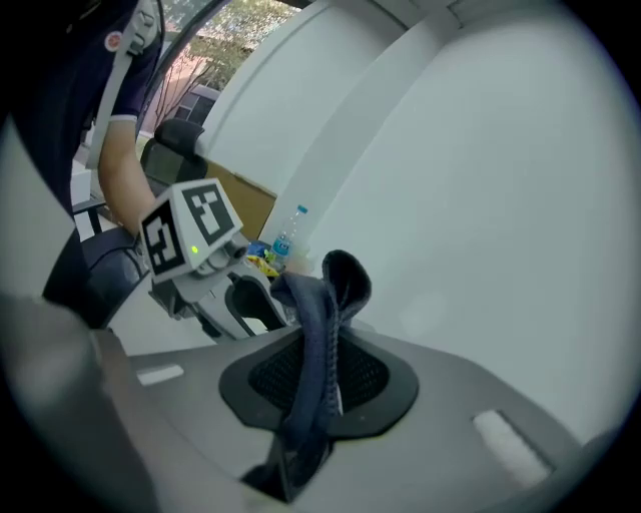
(1) 10 cm — is point (453, 220) closer than that to the camera? Return a boolean.
Solution: false
(2) If I'm looking through this camera, how far away is point (334, 124)?
Solution: about 47.9 cm
(3) Distance of point (296, 335) from the lens?
Solution: about 9.0 cm
(4) Which object lies further away from the lens, point (427, 237) or point (445, 264)?
Solution: point (427, 237)
(5) Distance between point (445, 264) and point (453, 220) please
Solution: about 7.5 cm
